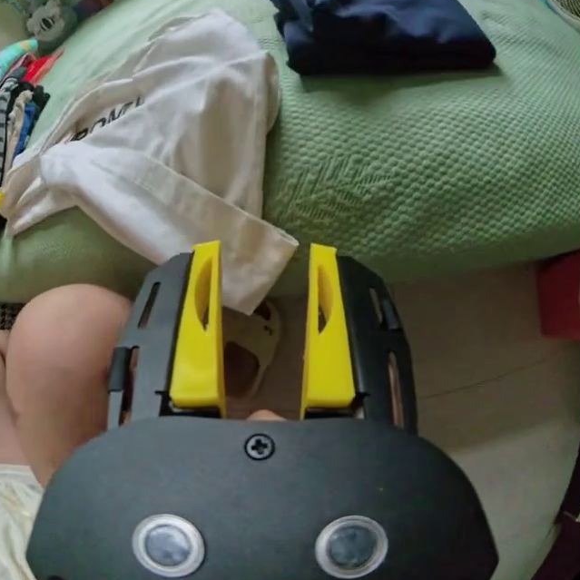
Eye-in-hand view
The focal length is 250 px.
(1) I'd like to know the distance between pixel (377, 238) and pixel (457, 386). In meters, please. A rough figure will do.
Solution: 0.56 meters.
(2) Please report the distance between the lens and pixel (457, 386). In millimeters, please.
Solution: 530 millimeters.
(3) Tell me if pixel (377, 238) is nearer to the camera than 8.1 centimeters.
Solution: No.
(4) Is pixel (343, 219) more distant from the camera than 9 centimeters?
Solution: Yes.
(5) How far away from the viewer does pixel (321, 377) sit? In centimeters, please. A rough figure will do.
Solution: 7 centimeters.
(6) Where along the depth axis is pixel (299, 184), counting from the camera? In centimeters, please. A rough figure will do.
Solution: 17 centimeters.
